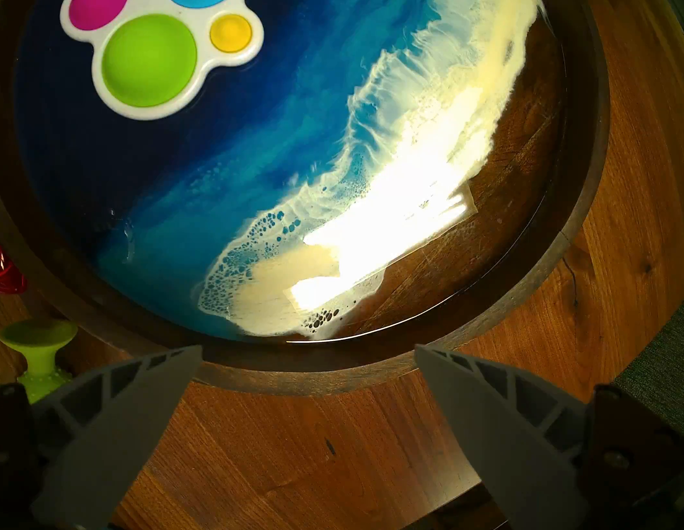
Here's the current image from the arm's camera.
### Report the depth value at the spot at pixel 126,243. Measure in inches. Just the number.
7.1

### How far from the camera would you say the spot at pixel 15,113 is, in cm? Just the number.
14.7

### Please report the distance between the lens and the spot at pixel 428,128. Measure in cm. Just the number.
20.7

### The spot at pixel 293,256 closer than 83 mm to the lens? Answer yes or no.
no

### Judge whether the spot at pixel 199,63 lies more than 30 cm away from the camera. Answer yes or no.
no

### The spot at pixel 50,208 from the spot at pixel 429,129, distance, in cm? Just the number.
25.3

